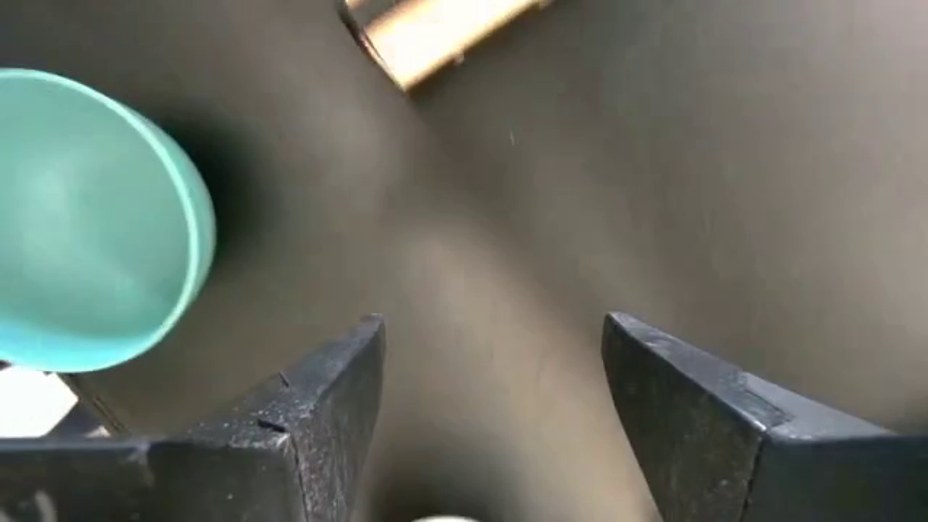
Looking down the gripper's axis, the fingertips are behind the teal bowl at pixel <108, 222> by 0.180 m.
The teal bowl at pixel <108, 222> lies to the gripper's left.
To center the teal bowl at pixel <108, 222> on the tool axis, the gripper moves 0.227 m to the left and 0.022 m down.
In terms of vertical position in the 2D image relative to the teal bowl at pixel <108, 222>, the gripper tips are further down.
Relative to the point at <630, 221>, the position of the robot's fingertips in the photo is lower.
